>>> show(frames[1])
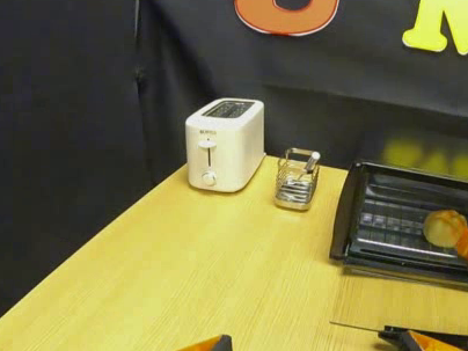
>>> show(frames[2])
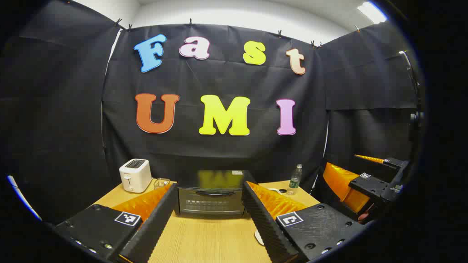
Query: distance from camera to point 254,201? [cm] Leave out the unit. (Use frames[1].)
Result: 68.7
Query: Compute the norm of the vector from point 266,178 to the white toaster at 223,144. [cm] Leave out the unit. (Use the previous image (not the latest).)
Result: 16.1
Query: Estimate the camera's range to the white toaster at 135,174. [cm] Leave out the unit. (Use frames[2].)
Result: 52.5
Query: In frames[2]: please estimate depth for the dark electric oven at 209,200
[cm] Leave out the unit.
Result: 45.1
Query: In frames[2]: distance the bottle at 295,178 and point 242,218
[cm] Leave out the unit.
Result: 34.4
